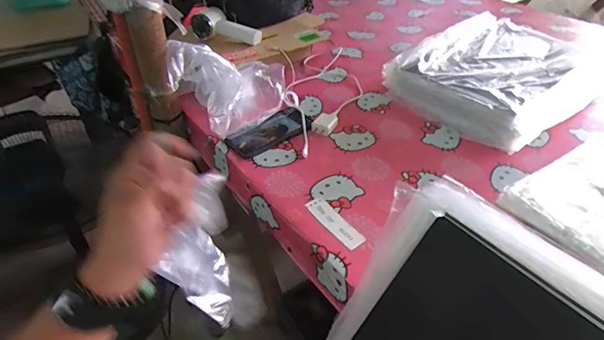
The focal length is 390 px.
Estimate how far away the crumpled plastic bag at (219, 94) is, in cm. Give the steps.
Edges: (167, 86), (285, 86)
Actual size ≈ 22.9 cm
Apparent size = 285 - 167 = 118 px
Distance from the camera = focal length · actual size / apparent size = 390 · 22.9 / 118 = 75.7 cm
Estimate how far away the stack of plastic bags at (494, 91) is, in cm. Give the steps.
Edges: (383, 82), (603, 55)
Actual size ≈ 47.3 cm
Apparent size = √((603 - 383)² + (82 - 55)²) = 222 px
Distance from the camera = focal length · actual size / apparent size = 390 · 47.3 / 222 = 83.1 cm
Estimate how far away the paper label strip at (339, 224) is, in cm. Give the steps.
Edges: (310, 201), (359, 246)
Actual size ≈ 9.8 cm
Apparent size = √((359 - 310)² + (246 - 201)²) = 67 px
Distance from the camera = focal length · actual size / apparent size = 390 · 9.8 / 67 = 57.0 cm
